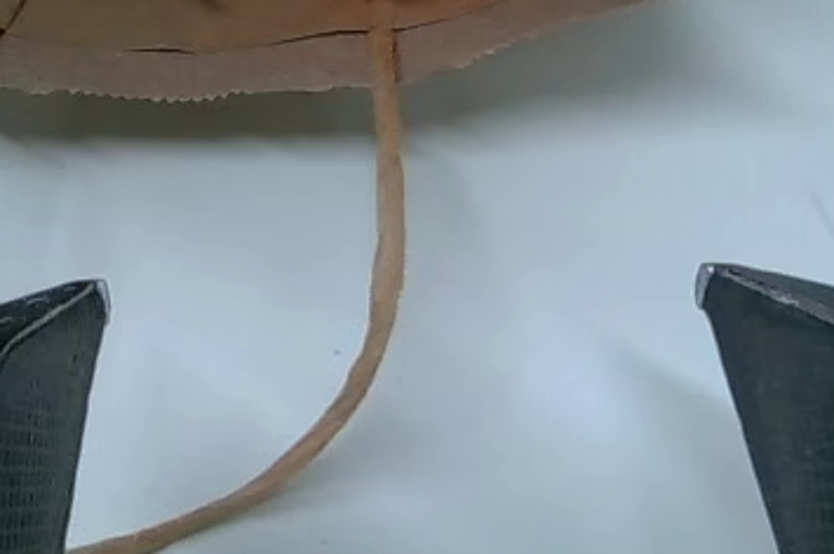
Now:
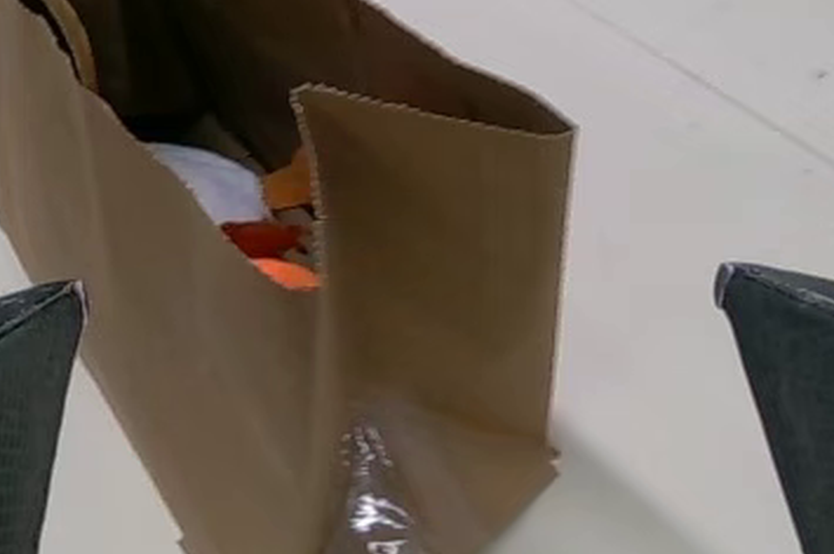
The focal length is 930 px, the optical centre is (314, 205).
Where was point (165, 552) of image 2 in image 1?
out of view
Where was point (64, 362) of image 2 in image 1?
on the gripper
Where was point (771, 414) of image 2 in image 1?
on the gripper
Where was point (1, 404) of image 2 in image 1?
on the gripper
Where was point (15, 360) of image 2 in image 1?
on the gripper
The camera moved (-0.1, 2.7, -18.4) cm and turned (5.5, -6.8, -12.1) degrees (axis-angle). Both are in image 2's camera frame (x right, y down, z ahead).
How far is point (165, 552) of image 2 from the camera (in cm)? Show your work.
Match in image 1: out of view, so can't triangulate
Depth ≈ 25.6 cm
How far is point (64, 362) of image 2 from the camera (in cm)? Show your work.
Match in image 1: it moves with the camera, so can't triangulate
Depth ≈ 9.8 cm
